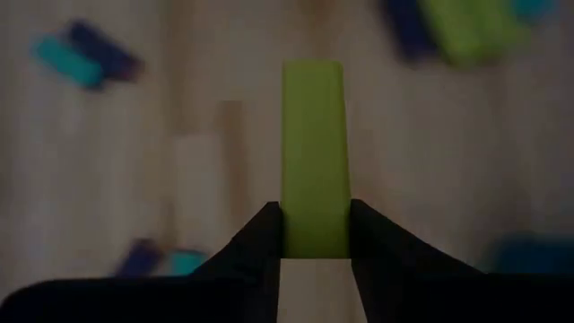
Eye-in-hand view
<question>Depth to the point at (60, 125), please. In meters, please. Digits only.</question>
<answer>0.279</answer>
<question>Depth to the point at (374, 100), please. In meters, please. Digits only.</question>
<answer>0.231</answer>
<question>Depth to the point at (98, 86), please. In meters, please. Digits only.</question>
<answer>0.274</answer>
